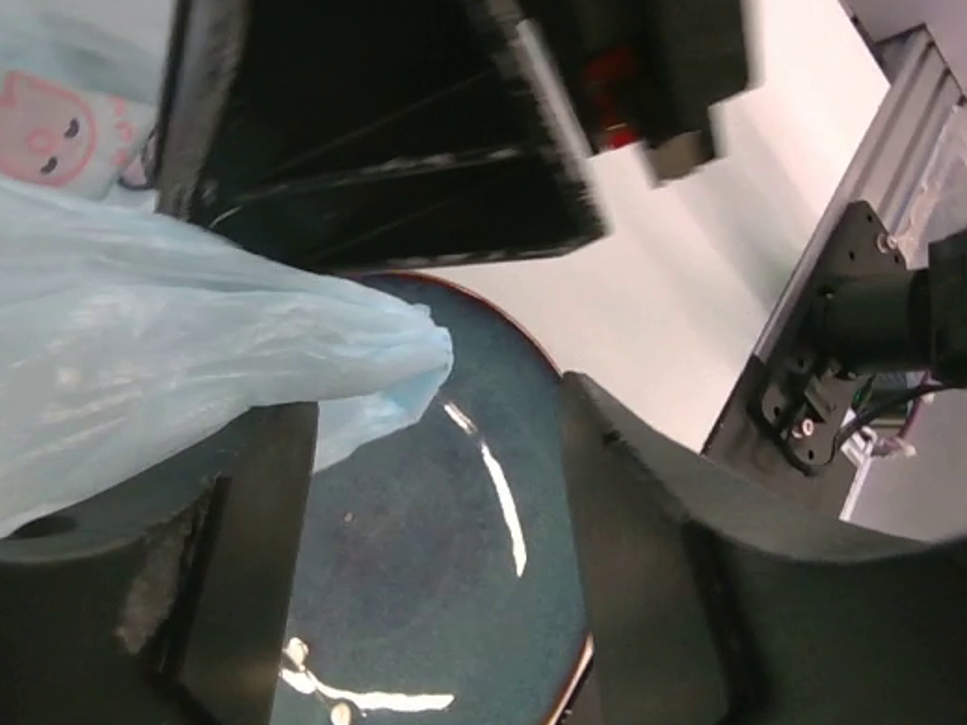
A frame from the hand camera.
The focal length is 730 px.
The TCP must translate sideways to align with the plastic bag seen at (47,341), by 6.5 cm to the left.
The straight-line distance between the gripper tips and the plate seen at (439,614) is 19.2 cm.
